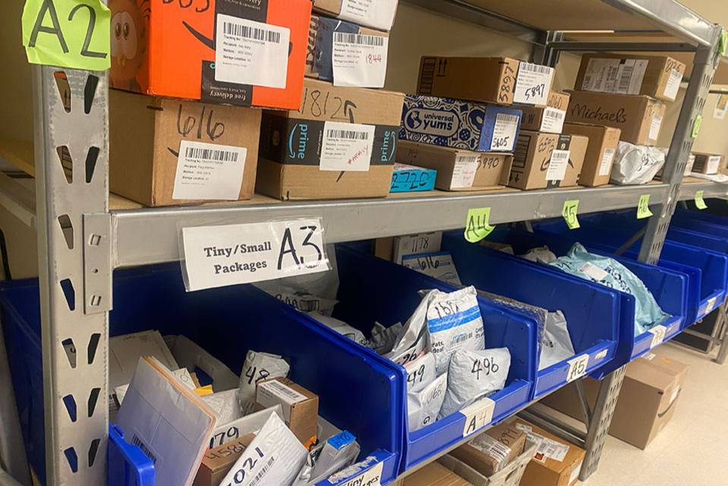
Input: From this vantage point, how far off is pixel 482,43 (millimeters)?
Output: 2248 millimeters.
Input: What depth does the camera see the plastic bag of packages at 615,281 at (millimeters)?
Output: 1954 millimeters.
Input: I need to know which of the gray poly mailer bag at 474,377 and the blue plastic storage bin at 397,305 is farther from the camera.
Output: The blue plastic storage bin.
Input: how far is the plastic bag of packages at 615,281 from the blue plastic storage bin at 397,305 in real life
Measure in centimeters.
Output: 67.8 centimeters.
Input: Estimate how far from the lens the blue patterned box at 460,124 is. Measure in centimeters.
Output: 147.4 centimeters.
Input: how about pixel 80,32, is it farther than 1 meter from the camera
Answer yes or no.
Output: No.
